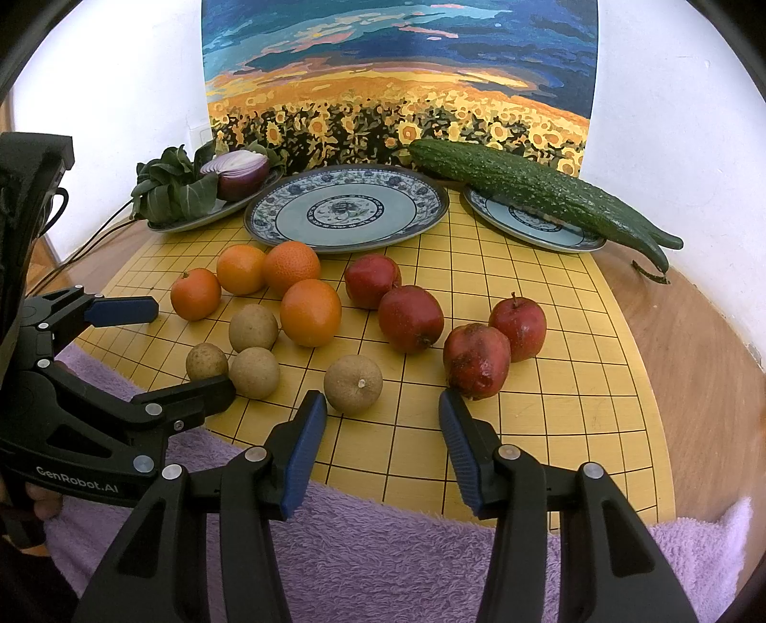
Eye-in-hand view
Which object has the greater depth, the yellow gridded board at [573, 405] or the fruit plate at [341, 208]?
fruit plate
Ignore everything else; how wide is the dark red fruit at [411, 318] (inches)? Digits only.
1.1
